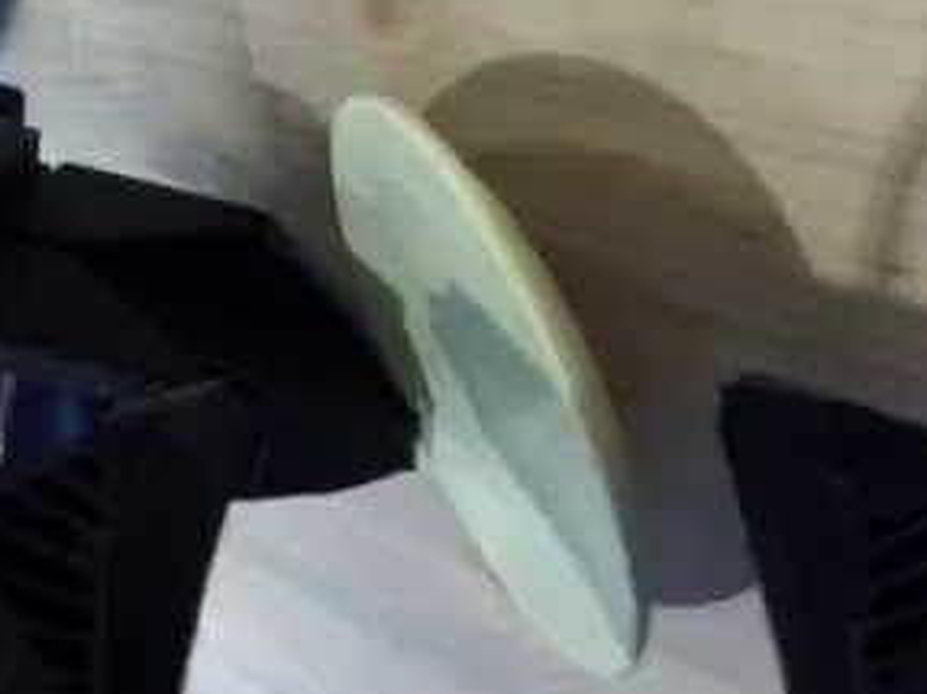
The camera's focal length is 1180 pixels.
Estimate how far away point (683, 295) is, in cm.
21.7
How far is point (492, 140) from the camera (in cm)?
23.6
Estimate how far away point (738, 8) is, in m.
0.193
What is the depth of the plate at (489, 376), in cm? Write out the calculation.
Physical size ≈ 10.5 cm
Edge pixels: (404, 109), (598, 674)
Size in pixels = √((598 - 404)² + (674 - 109)²) = 597 px
Distance = focal length · physical size / size in pixels = 1180 · 10.5 / 597 = 20.8 cm
